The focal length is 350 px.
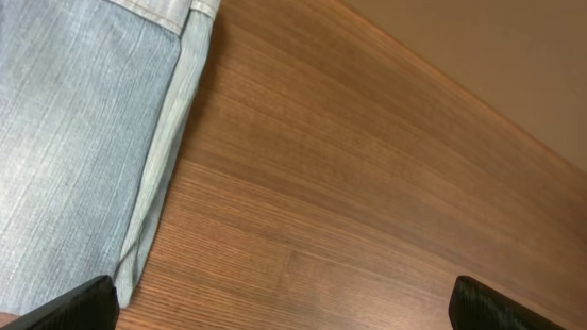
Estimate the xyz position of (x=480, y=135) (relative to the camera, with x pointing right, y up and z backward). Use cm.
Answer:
(24.5, 3.8, -45.6)

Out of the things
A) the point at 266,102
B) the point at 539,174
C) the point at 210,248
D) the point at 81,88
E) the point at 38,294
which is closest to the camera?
the point at 38,294

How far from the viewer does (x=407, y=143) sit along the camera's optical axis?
396mm

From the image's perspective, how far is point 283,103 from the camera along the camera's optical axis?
33.3 centimetres

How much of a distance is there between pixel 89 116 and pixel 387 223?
28.6 centimetres

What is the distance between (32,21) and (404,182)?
1.163 ft

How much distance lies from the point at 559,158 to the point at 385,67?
0.347 m

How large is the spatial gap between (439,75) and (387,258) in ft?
0.805

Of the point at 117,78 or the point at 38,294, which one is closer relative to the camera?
the point at 38,294

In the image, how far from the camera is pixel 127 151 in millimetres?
238

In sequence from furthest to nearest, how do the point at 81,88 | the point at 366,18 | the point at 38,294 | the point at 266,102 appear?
1. the point at 366,18
2. the point at 266,102
3. the point at 81,88
4. the point at 38,294

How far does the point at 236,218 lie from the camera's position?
0.291 meters

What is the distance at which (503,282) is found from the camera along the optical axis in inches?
16.66

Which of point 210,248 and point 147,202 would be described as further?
point 210,248

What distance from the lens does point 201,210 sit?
279 mm

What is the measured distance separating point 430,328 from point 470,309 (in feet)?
1.053

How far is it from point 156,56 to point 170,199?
10.8 centimetres

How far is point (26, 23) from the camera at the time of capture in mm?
226

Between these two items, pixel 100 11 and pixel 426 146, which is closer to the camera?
pixel 100 11

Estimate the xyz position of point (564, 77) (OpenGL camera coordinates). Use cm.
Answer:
(30.6, 9.9, -39.5)

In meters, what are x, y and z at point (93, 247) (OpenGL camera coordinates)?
(-0.132, -0.054, -0.223)

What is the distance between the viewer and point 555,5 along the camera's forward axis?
31.8 centimetres

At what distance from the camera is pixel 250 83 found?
1.055 feet
